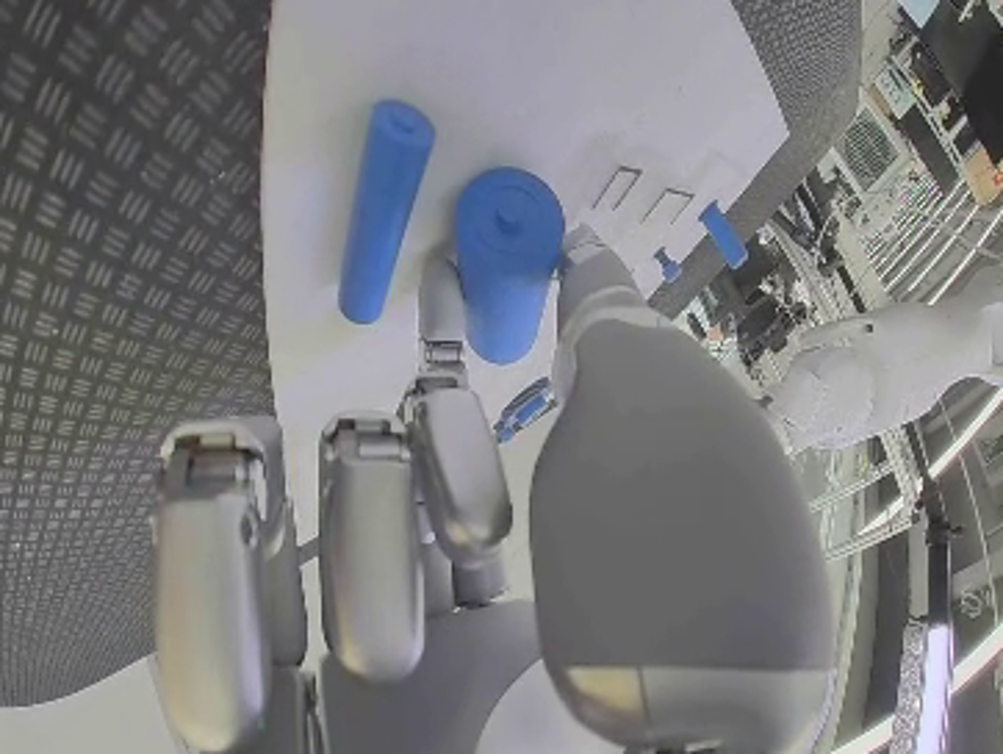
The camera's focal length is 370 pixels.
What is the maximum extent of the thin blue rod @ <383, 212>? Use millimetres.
About 49 mm

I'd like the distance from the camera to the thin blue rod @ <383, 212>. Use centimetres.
About 7.5 cm

